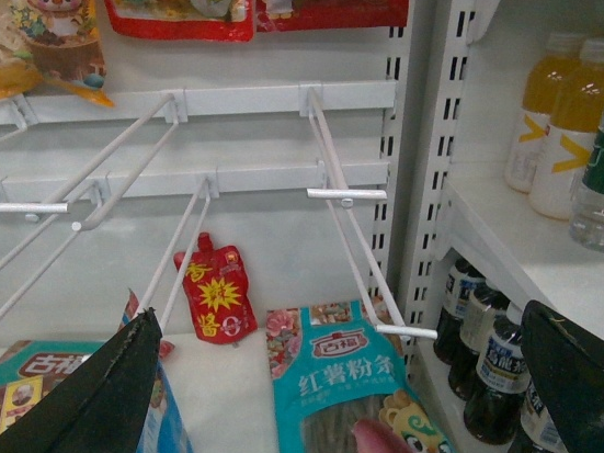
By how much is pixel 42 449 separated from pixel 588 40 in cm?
53.0

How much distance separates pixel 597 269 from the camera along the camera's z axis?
41.2 centimetres

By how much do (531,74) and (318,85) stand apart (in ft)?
0.806

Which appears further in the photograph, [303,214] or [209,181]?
[303,214]

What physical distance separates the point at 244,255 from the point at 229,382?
0.575ft

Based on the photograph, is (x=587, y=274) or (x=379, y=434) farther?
(x=379, y=434)

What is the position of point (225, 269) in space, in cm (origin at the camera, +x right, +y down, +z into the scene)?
(-10.8, 6.1, 62.2)

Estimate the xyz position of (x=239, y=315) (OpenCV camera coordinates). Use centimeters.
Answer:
(-9.2, 13.1, 64.7)

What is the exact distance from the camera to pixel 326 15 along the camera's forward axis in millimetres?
440

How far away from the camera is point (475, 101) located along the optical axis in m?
0.553

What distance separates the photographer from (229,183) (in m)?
0.540

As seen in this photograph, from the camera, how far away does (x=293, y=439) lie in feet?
1.634

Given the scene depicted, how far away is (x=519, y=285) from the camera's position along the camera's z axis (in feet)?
1.380

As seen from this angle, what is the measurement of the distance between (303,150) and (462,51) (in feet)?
0.724

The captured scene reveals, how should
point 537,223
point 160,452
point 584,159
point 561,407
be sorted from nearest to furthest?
point 561,407, point 160,452, point 584,159, point 537,223

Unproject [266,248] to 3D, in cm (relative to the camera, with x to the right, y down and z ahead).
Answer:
(-5.0, 3.1, 62.7)

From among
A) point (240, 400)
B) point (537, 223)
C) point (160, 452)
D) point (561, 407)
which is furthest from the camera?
point (240, 400)

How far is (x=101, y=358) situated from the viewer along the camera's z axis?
0.081 metres

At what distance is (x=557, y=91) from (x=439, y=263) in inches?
11.36

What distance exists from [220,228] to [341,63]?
0.263m

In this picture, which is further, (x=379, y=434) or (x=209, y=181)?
(x=209, y=181)

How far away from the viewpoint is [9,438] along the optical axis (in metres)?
0.064

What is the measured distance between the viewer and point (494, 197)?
548 millimetres
